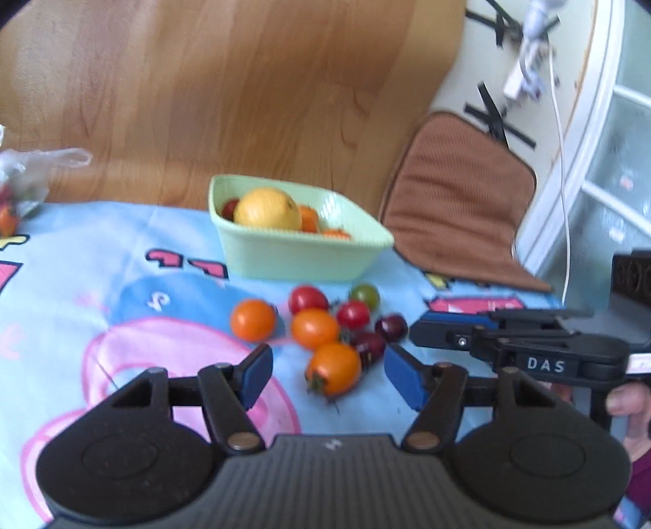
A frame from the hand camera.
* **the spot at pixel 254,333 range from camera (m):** 0.189
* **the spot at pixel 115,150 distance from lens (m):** 0.304
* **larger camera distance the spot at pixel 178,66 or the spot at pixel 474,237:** spot at pixel 474,237
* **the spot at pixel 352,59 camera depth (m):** 0.314
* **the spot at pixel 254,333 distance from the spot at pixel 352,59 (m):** 0.351
